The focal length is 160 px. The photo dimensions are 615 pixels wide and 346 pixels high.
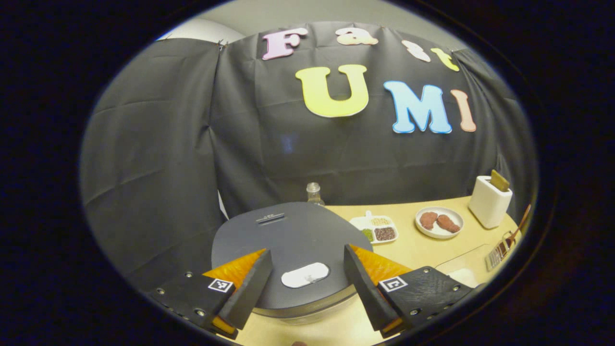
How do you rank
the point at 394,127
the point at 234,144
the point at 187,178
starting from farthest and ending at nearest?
the point at 234,144, the point at 394,127, the point at 187,178

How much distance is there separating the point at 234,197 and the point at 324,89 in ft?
2.611

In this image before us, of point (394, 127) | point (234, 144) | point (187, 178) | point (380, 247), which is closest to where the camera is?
point (380, 247)

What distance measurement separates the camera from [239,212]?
800 millimetres

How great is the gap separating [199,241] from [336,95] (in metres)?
1.012

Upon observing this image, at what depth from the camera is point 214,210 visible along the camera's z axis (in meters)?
0.638

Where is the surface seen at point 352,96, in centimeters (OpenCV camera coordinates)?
(20.6, -41.7, 61.0)

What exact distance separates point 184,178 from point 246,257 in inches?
25.21

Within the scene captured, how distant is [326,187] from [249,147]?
455 mm

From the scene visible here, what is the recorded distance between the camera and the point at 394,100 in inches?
22.22

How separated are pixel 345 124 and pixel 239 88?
614mm

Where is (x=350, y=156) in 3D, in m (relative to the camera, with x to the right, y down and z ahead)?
(0.196, -0.098, 0.697)

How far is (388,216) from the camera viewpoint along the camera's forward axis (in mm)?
544

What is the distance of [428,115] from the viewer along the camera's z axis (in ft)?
1.762

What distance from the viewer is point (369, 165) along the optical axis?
2.279ft

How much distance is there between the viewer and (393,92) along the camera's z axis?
1.807ft

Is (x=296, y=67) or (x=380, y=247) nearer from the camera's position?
(x=380, y=247)

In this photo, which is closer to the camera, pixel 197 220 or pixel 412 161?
pixel 197 220

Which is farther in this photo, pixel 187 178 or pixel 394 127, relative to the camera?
pixel 394 127

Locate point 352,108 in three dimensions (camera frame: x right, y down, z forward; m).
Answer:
(0.203, -0.345, 0.627)

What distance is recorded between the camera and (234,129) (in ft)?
2.274

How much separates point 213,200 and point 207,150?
28.8 centimetres

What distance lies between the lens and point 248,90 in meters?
0.647
